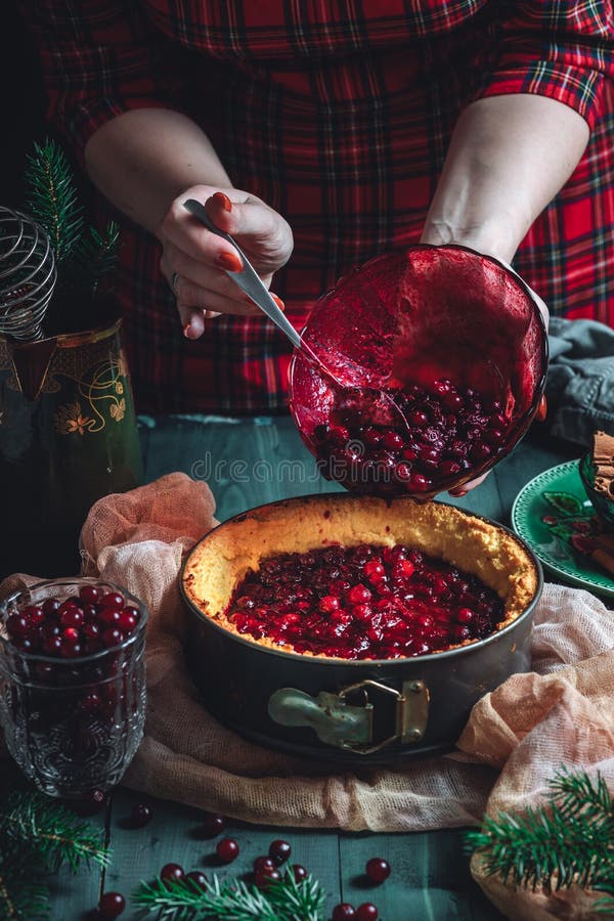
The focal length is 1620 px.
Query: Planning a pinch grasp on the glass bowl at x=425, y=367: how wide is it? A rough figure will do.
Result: approximately 17 cm
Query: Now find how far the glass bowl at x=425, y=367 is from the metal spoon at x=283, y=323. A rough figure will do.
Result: approximately 11 cm
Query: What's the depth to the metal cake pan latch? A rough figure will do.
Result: approximately 92 cm
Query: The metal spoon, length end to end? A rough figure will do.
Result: approximately 20 cm
